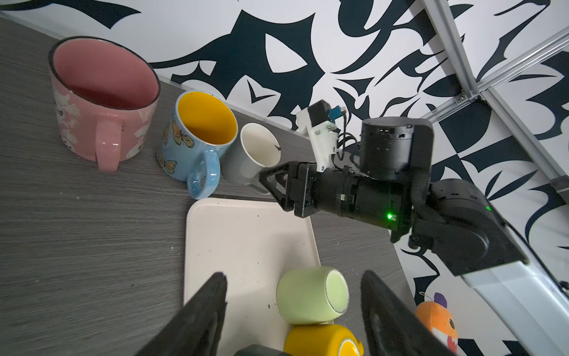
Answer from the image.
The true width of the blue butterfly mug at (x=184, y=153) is 3.2 inches.
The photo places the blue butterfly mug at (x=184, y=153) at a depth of 10.4 inches.
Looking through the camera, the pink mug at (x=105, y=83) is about 9.5 inches away.
